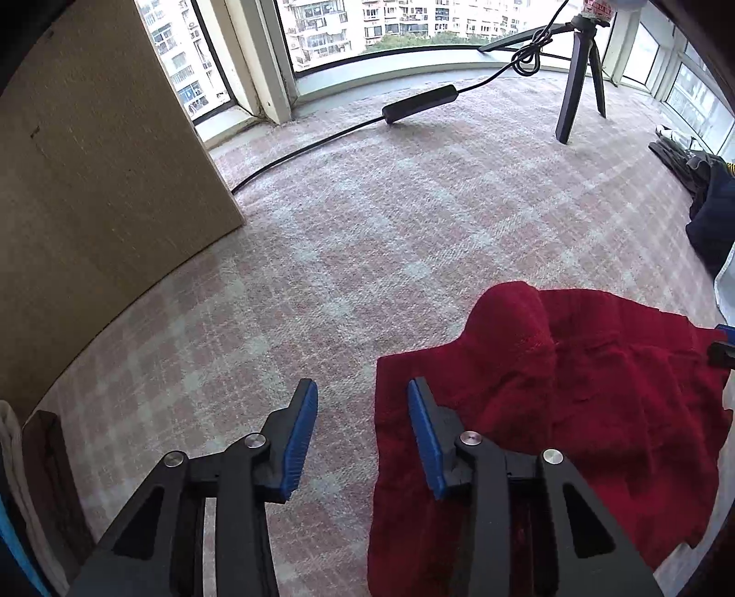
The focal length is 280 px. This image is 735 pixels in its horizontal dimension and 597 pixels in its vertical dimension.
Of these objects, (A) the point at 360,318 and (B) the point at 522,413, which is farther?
(A) the point at 360,318

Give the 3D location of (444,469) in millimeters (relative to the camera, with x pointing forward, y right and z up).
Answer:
(68, 23, -45)

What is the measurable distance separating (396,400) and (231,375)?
0.087m

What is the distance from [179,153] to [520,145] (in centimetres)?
26.0

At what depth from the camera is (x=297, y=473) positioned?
76 millimetres

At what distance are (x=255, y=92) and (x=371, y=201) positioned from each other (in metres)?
0.171

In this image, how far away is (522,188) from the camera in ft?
0.557

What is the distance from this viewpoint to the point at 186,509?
0.163 feet

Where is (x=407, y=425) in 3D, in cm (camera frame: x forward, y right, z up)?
(11.8, 1.9, -5.2)

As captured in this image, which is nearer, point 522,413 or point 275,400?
point 522,413

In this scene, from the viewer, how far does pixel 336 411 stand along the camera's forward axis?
0.417ft

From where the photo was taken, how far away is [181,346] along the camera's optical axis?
14.5 cm

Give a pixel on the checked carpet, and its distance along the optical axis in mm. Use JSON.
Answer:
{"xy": [367, 229], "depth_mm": 163}

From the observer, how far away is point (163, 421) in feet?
0.419

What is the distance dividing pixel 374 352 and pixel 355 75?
0.289 m

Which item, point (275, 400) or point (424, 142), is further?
point (424, 142)

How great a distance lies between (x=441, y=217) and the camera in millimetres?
163

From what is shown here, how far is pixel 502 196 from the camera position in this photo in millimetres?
168
